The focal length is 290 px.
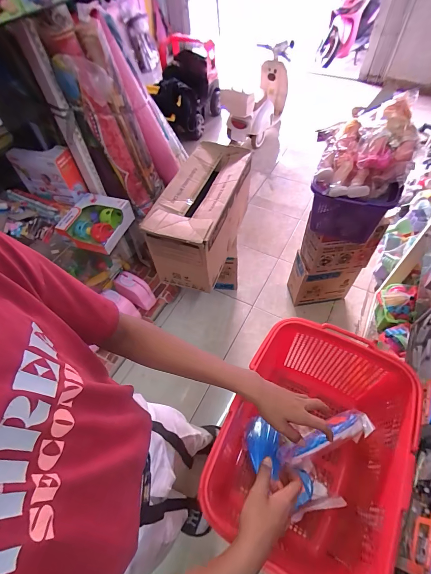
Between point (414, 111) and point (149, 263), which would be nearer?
point (149, 263)

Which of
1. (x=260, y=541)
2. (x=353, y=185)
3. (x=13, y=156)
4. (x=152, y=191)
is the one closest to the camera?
(x=260, y=541)

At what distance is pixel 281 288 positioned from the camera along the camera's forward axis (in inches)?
64.83

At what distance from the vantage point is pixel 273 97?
2377mm

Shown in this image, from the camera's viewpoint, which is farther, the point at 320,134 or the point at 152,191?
the point at 152,191

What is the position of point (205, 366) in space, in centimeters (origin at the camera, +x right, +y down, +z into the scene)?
(-1.6, 12.9, 46.4)

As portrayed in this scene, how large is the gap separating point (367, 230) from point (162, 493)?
956 millimetres

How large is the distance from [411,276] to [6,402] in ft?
5.58

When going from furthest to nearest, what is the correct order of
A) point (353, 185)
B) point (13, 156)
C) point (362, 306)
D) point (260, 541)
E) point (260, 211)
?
1. point (260, 211)
2. point (362, 306)
3. point (13, 156)
4. point (353, 185)
5. point (260, 541)

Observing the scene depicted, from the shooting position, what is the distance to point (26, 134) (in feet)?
5.55

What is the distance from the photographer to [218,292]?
5.493ft

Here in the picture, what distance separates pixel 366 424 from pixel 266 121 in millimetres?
2236

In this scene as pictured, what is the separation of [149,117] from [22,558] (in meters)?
1.42

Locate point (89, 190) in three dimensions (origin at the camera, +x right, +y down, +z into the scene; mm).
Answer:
(-576, -438, 1311)

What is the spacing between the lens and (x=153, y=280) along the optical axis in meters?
1.66

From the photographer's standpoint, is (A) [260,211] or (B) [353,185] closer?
(B) [353,185]

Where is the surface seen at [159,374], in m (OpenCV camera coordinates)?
(-0.276, 0.427, 1.401)

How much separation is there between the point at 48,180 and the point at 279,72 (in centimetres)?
195.9

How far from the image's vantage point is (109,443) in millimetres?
297

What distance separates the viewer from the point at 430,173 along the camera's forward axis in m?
1.61

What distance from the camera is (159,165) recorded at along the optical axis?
136.8cm

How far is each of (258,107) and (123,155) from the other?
4.518 feet

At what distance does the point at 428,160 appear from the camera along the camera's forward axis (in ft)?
5.48
